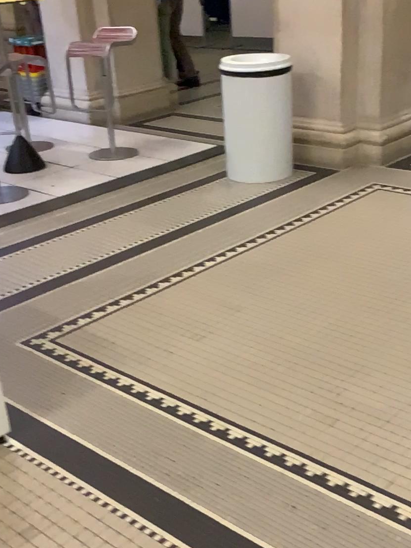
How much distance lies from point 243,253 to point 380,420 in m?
1.64

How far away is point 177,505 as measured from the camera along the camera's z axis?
87.3 inches

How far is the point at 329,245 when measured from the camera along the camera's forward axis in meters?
4.05

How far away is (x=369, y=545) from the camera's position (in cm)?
201

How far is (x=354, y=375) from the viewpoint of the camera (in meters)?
2.83

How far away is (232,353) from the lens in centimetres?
304

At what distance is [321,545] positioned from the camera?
6.63 ft

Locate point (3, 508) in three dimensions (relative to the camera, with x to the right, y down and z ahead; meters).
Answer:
(-0.59, 0.68, 2.26)

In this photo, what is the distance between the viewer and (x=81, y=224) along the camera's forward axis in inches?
184

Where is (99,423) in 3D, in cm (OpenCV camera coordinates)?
(-36, 51, 266)

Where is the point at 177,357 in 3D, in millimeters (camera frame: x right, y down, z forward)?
(-109, 322, 3047)

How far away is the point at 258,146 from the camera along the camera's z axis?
16.5 feet

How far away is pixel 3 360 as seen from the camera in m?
3.12

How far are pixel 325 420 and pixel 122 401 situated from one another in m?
0.73

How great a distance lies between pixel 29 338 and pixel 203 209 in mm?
1746
